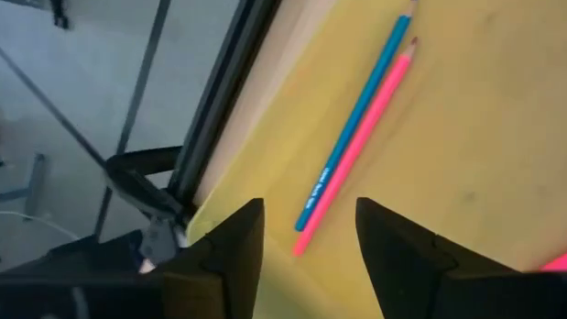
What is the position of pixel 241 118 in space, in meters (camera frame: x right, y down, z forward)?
(-0.035, -0.034, 0.246)

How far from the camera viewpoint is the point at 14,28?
7.042 ft

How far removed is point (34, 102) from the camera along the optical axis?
2.172 m

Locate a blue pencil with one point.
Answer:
(356, 117)

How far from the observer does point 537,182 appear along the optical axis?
0.519 ft

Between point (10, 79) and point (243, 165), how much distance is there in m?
3.002

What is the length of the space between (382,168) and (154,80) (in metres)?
1.551

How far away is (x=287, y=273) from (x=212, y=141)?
129 millimetres

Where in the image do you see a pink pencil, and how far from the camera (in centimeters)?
[361, 144], 20.1 centimeters

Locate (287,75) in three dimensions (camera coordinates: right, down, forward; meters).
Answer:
(0.003, -0.062, 0.220)

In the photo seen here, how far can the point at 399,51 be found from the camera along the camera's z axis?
0.595 feet

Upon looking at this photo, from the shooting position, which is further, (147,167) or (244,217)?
(147,167)

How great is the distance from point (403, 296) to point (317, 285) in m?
0.177

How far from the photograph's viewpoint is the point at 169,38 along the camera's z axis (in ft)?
4.627

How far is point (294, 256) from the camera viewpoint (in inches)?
9.55

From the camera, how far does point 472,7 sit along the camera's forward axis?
0.161 meters

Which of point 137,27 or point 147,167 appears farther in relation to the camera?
point 137,27

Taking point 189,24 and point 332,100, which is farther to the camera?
point 189,24

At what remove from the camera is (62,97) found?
1972 mm
